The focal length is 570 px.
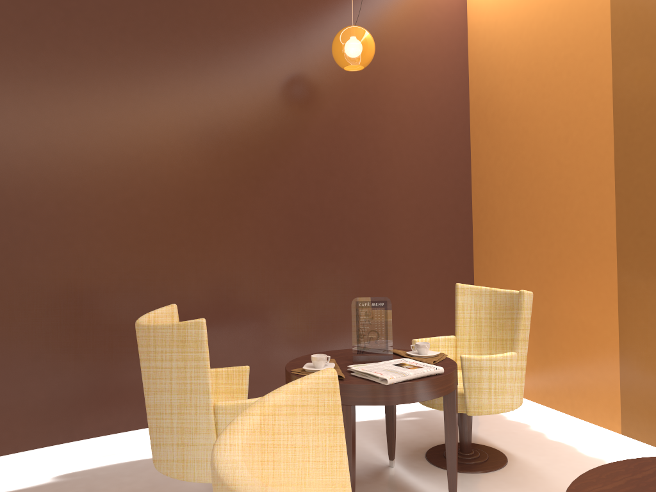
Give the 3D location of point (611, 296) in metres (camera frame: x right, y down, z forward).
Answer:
(1.74, 0.31, 3.48)

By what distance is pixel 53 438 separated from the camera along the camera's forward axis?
350 cm

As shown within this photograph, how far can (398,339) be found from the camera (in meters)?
4.62

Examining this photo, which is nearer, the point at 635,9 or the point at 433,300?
the point at 635,9

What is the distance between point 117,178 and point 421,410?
2.78m

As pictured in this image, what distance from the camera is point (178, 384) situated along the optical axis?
7.38ft

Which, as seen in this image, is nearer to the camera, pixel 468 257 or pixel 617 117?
pixel 617 117

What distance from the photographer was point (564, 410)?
3.89 m

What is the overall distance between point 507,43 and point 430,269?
73.3 inches

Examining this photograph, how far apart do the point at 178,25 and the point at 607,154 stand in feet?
9.68

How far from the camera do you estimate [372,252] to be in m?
4.54

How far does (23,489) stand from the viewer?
3.11 m

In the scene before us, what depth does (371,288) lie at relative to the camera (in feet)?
14.9

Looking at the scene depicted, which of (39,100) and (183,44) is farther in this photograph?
(183,44)

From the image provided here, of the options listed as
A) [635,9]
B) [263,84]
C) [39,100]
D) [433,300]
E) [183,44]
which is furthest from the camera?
[433,300]

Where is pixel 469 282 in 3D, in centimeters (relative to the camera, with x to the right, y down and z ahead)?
(121, 31, 486)

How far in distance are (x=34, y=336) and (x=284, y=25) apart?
2.77 metres

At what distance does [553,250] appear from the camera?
3.95m

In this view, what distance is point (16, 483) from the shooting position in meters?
3.18

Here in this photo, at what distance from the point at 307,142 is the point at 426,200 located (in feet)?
3.71

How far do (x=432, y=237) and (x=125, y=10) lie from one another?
2837 mm

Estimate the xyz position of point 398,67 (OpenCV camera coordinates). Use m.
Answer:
(0.57, -1.46, 4.64)

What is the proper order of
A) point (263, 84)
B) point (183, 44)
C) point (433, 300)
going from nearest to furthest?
point (183, 44) → point (263, 84) → point (433, 300)
